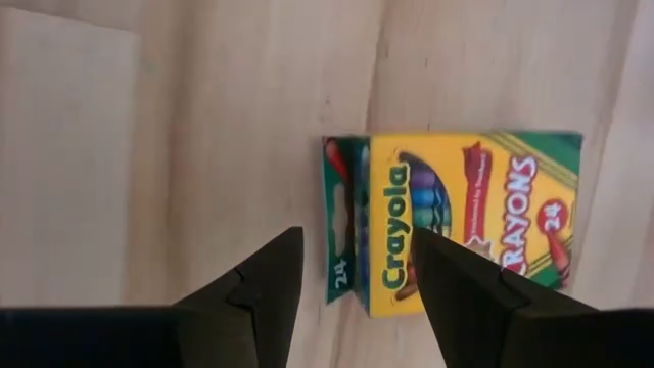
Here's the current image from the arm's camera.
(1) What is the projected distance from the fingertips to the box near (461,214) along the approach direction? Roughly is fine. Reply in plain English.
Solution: In the pointing direction, the distance still to close between the jaws and the box near (461,214) is 1 in.
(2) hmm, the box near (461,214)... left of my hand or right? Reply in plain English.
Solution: Aligning the TCP with the box near (461,214) requires a shift to the right.
